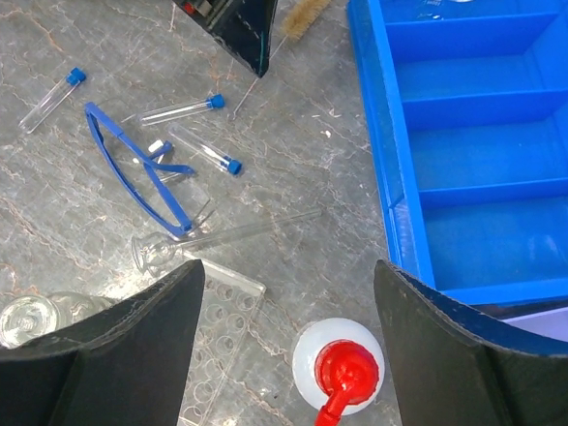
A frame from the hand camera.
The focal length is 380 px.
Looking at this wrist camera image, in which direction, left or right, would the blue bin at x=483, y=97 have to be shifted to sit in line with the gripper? left
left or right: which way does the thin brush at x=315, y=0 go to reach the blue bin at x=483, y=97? right
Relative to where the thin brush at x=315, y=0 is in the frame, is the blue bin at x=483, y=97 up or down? down
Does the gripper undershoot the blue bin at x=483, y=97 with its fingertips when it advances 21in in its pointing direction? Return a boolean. false
